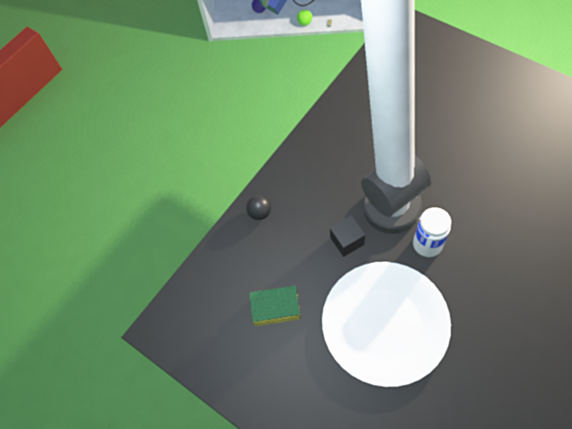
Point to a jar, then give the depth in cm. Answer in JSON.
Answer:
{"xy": [431, 231], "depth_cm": 112.9}

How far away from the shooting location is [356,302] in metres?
1.20

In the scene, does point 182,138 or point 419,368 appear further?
point 182,138

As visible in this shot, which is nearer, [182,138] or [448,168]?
[448,168]

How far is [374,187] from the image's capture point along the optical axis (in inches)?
45.44

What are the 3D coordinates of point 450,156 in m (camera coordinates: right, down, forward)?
(0.389, -0.138, 1.341)

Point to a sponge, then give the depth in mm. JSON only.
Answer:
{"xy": [274, 306], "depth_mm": 1176}

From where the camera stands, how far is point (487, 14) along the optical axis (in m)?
2.48

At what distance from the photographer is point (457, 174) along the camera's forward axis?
131.7 centimetres

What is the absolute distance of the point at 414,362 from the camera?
1.13 metres

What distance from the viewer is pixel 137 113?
2.40m

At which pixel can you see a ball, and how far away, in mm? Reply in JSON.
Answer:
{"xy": [259, 208], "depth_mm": 1262}

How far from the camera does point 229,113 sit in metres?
2.36

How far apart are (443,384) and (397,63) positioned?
629 mm

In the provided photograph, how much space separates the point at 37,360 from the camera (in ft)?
6.42

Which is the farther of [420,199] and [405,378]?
[420,199]

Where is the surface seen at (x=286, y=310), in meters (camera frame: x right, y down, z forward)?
(0.001, 0.197, 1.170)

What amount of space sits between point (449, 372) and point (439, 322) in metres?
0.10

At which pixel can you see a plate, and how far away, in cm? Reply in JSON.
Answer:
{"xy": [386, 323], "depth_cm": 117.2}

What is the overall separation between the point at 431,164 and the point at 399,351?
0.45 metres

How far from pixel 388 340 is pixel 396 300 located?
0.09 metres
